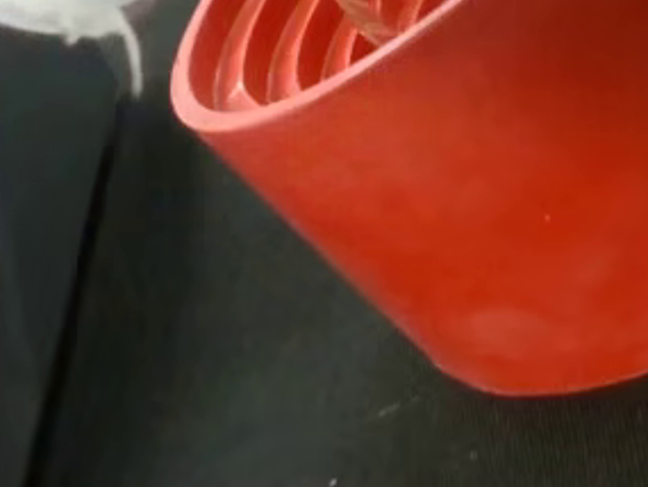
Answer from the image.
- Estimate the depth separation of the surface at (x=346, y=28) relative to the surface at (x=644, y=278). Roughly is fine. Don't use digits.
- five centimetres
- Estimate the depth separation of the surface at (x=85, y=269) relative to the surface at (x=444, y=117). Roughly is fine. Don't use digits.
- eighteen centimetres
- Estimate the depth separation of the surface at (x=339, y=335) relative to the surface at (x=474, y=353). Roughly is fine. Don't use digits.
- five centimetres
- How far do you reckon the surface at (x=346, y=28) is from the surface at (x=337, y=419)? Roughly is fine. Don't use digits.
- five centimetres
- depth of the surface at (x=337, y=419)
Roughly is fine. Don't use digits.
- twenty centimetres
